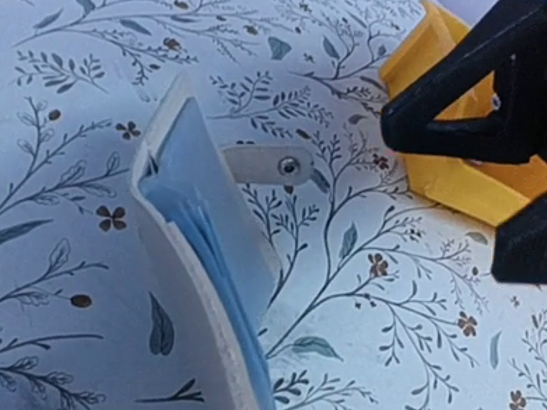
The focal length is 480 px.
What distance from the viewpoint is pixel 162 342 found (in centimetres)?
17.9

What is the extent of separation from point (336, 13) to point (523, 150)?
1.039 ft

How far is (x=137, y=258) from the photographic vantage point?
194 millimetres

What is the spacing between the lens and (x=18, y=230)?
175 mm

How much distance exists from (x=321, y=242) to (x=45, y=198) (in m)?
0.140

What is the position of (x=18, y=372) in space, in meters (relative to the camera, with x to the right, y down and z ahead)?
(-0.090, 0.058, 0.144)

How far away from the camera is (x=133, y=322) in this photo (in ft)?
0.582

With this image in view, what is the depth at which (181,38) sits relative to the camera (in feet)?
0.977

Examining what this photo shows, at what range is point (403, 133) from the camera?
14.8cm

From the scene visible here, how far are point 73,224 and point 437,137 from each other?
0.147 meters

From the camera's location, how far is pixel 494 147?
6.59 inches

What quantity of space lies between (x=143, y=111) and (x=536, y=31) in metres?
0.191

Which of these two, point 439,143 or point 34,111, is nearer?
point 439,143

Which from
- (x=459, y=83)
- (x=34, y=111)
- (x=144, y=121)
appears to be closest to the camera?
(x=459, y=83)

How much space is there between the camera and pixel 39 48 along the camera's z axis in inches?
9.29

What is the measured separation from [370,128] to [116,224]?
208mm

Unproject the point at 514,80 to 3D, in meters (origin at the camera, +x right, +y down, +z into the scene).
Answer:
(0.086, -0.045, 0.152)

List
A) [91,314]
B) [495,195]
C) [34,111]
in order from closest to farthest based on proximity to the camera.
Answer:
[91,314], [34,111], [495,195]

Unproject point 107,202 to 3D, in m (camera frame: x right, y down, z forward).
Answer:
(-0.074, -0.002, 0.203)

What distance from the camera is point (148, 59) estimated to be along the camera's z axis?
270mm

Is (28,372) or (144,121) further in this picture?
(144,121)

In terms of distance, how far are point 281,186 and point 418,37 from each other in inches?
7.33

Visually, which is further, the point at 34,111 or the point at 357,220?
the point at 357,220
